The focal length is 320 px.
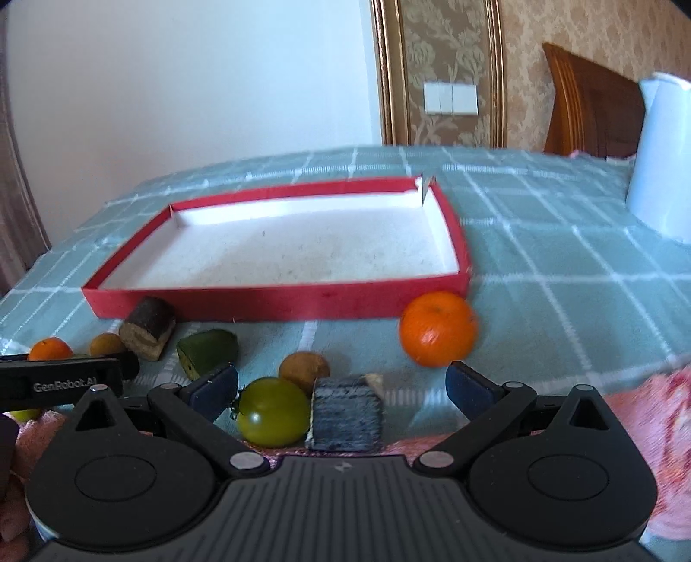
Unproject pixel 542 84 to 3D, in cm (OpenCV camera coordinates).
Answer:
(70.8, -72.3, 81.0)

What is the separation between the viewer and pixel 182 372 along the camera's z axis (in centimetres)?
18.3

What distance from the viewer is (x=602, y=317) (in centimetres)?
18.5

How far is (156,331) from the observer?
19.1cm

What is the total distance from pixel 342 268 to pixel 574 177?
50.2 cm

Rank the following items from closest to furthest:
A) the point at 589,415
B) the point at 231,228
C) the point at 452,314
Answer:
the point at 589,415 → the point at 452,314 → the point at 231,228

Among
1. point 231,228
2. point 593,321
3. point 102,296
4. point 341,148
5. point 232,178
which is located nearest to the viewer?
point 593,321

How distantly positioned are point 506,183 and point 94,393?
0.503 m

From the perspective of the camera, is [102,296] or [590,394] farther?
[102,296]

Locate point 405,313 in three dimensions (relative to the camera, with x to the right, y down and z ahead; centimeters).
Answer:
(3.5, 1.4, 17.7)

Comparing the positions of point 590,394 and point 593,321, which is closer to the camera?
point 590,394

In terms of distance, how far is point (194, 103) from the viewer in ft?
2.421

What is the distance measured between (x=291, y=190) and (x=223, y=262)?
0.120 meters

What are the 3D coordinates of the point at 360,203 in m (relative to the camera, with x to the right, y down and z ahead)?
(0.020, -0.095, 0.352)

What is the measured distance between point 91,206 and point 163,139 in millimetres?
353

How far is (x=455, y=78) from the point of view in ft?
2.425

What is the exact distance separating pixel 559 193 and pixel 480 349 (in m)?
0.357

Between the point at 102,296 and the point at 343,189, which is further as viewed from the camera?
the point at 343,189

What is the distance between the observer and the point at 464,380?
108mm

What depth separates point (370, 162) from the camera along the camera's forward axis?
0.526 metres

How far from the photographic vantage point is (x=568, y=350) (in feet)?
0.553

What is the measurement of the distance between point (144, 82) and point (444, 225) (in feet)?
3.070

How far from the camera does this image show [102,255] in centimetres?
35.4
